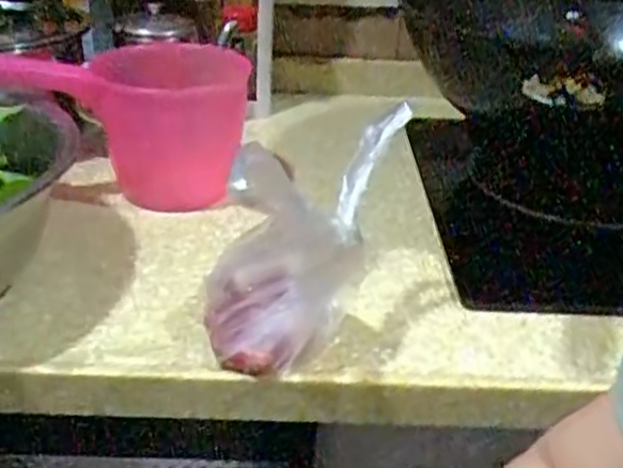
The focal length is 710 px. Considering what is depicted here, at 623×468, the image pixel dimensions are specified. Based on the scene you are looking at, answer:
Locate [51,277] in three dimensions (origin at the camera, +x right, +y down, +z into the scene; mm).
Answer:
(-199, 33, 541)

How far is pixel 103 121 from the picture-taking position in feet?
2.20

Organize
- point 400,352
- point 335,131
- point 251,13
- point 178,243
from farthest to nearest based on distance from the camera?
point 335,131, point 251,13, point 178,243, point 400,352

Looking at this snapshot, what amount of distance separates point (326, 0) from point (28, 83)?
1.283 feet

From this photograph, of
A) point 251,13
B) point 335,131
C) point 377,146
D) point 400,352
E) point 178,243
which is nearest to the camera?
point 377,146

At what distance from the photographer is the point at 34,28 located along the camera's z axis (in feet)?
2.26

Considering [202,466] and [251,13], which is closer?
[202,466]

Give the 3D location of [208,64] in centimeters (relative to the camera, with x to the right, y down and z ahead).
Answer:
(-10.1, -16.7, 69.8)

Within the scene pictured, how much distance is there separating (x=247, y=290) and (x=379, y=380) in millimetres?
105

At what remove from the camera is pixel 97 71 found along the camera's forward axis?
1.914 feet

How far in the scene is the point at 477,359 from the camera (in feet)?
1.61

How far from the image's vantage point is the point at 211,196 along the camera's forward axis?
0.89 metres

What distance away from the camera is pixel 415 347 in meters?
0.50

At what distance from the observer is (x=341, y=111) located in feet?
2.82

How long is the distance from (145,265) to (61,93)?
0.16 m

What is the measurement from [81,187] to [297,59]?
34.3 centimetres

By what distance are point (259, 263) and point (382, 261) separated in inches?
6.04

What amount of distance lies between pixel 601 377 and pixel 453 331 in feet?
0.34

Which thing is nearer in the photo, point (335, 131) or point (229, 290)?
point (229, 290)

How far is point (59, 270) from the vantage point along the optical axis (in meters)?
0.55

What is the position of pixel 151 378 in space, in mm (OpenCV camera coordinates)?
(-104, 94, 457)

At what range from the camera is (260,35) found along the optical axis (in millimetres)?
786

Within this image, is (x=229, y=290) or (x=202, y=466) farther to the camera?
(x=202, y=466)
